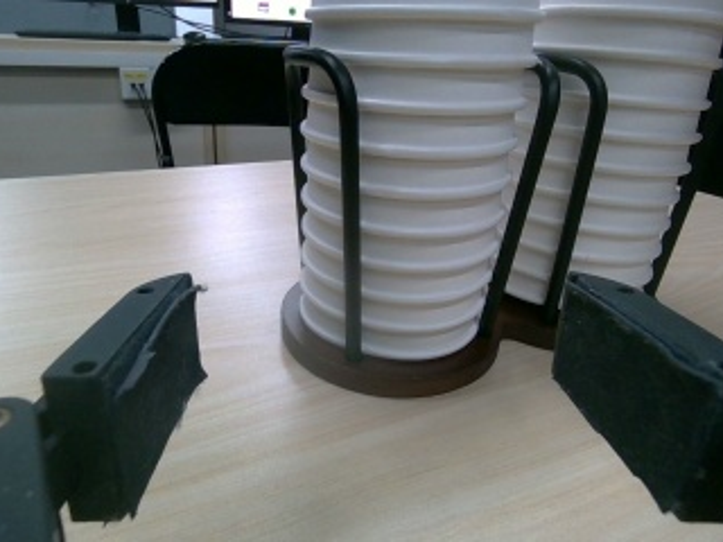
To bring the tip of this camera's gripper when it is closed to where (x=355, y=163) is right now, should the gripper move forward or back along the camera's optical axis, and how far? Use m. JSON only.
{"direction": "forward", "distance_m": 0.057}

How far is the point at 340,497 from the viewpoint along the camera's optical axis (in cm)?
15.8

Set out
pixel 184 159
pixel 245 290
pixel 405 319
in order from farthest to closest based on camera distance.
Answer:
pixel 184 159, pixel 245 290, pixel 405 319

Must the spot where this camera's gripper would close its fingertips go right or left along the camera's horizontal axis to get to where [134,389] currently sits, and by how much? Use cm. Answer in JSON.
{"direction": "left", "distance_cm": 3.5}

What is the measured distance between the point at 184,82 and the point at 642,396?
1.032m

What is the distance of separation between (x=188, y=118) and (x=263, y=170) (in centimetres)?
60.3

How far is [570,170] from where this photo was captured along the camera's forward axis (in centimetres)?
22.0

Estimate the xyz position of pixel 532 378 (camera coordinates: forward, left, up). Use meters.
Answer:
(0.225, -0.076, -0.048)

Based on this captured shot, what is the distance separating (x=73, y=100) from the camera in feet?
4.271

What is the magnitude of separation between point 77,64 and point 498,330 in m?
1.443

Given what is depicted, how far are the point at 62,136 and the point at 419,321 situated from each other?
1479 millimetres

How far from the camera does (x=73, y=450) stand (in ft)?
0.208

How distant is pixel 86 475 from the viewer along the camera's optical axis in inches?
2.54

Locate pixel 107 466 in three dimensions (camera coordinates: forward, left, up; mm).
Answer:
(64, 35, -27)

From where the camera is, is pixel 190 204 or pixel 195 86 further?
pixel 195 86

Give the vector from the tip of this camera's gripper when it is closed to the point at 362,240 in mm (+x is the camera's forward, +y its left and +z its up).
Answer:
(74, 2, 19)

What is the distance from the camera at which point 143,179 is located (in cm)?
45.5

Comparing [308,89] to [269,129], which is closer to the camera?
[308,89]

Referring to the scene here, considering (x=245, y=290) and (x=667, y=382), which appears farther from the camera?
(x=245, y=290)

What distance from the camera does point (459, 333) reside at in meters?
0.214

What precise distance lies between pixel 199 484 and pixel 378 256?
0.101 metres

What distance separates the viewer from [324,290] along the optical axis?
208 mm

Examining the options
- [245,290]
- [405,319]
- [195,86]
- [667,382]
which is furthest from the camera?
[195,86]

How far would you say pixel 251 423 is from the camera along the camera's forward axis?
0.604ft

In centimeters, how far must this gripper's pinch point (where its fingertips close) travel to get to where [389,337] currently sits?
9.2

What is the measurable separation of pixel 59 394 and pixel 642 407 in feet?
0.281

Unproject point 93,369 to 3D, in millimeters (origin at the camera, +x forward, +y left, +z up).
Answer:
(63, 36, -13)
